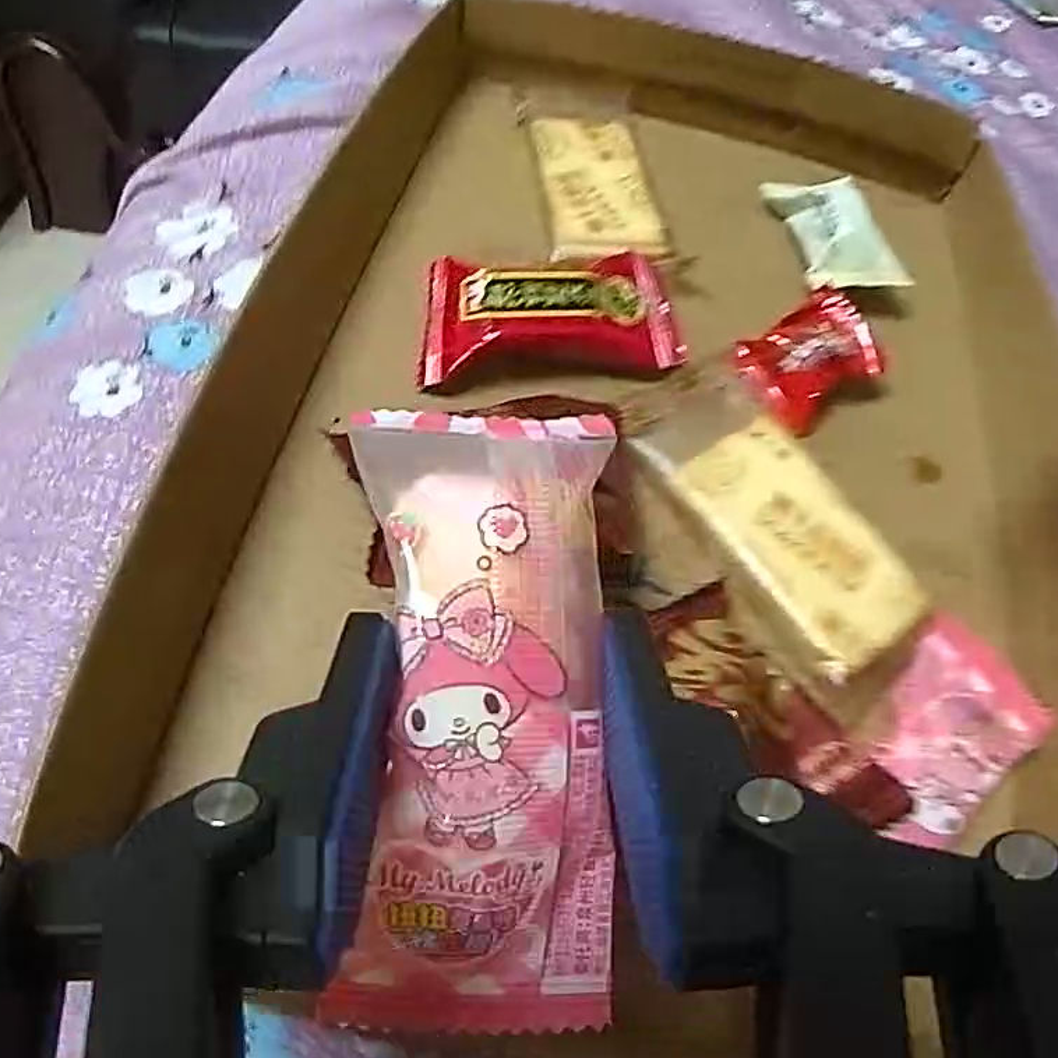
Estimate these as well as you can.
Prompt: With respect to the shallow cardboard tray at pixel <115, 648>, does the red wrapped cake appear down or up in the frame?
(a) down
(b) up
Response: (b) up

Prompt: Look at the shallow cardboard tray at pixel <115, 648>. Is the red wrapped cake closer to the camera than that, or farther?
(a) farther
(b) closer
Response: (a) farther

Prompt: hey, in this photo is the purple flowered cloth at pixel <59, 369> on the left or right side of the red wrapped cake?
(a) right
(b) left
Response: (b) left

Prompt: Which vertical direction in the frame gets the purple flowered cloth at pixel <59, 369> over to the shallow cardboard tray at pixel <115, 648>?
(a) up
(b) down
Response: (b) down

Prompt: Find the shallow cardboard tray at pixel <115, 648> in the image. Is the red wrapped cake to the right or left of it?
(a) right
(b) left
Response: (a) right

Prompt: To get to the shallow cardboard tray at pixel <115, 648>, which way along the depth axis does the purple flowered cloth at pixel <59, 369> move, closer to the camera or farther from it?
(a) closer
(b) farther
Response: (a) closer

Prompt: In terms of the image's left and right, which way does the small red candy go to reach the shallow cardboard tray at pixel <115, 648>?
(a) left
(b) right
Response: (a) left

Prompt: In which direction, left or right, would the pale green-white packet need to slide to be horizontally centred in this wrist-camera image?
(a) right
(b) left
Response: (b) left

